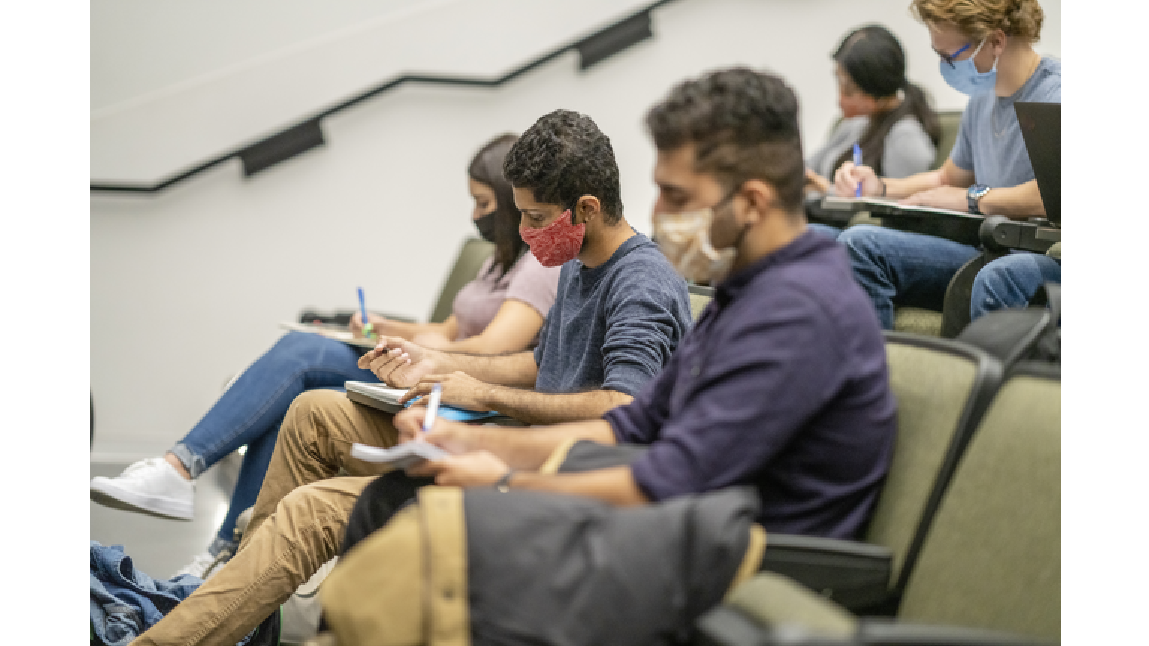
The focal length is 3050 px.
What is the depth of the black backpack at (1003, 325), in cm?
543.6
